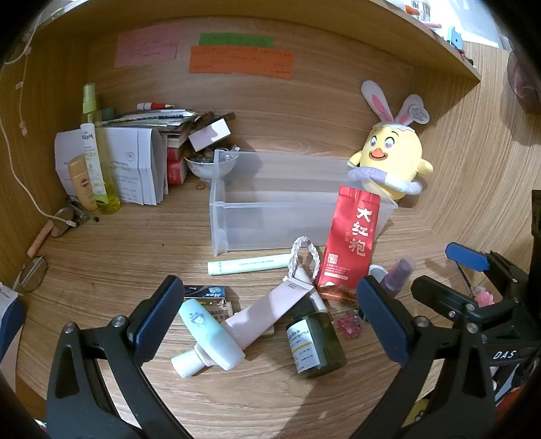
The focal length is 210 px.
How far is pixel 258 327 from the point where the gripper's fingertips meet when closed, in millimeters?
67

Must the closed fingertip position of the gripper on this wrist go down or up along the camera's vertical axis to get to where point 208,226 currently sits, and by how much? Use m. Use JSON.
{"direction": "up", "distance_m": 0.023}

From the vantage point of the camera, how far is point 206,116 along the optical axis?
0.326 meters

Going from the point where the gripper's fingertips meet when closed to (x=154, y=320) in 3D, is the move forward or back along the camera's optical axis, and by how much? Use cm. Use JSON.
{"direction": "back", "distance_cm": 6.4}

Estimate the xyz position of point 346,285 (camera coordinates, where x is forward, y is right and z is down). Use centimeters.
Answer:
(20.3, 8.1, 7.2)

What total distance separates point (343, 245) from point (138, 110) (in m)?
0.459

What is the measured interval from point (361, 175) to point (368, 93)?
220mm

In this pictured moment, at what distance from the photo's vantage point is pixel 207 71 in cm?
32.5

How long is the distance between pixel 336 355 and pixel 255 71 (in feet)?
1.521

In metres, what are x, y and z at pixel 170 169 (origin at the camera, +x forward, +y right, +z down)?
(0.334, -0.177, -0.087)

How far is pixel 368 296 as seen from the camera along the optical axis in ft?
0.292

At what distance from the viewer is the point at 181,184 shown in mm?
378

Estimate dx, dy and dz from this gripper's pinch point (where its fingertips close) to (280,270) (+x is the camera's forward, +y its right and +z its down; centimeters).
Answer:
(11.6, 1.3, 2.9)

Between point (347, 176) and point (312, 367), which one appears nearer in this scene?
point (312, 367)

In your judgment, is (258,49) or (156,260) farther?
(258,49)

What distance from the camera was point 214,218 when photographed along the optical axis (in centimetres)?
21.4

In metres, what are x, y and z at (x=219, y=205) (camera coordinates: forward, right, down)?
(0.206, -0.052, -0.013)

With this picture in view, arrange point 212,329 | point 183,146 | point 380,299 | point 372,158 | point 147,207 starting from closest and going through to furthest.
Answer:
point 380,299, point 212,329, point 147,207, point 183,146, point 372,158

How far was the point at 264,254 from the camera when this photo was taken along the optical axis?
0.868ft

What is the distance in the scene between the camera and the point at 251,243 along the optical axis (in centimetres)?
25.6

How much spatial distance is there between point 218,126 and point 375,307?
0.360 m

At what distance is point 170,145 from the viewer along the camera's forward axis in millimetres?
308

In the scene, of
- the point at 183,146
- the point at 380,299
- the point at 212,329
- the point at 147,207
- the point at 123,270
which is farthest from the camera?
the point at 183,146

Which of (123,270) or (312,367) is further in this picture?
(123,270)

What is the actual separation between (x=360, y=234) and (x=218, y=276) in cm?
17.2

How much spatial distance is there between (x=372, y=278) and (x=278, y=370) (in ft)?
0.412

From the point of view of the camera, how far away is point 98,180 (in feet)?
0.791
